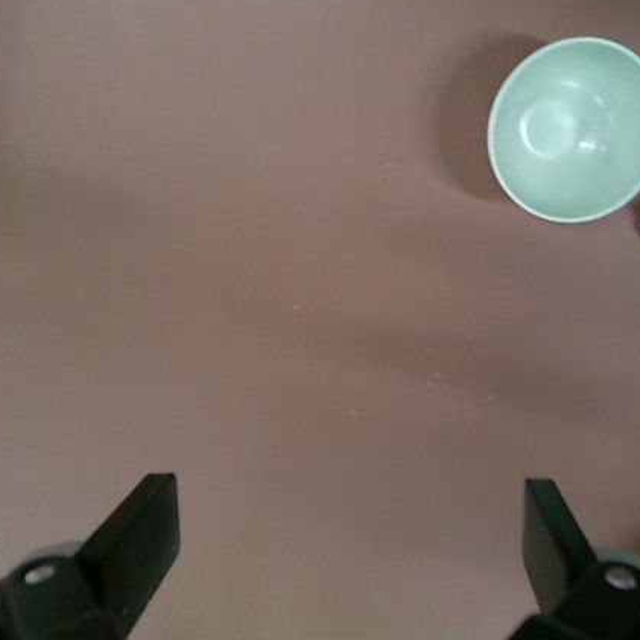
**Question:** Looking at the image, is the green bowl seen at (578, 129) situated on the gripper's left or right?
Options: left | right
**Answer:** right

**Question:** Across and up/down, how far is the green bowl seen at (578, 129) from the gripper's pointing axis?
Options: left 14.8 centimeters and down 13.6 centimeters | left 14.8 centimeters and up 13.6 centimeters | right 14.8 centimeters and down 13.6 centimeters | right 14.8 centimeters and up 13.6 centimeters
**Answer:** right 14.8 centimeters and up 13.6 centimeters

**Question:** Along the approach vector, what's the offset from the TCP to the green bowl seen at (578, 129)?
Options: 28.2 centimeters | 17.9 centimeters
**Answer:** 28.2 centimeters

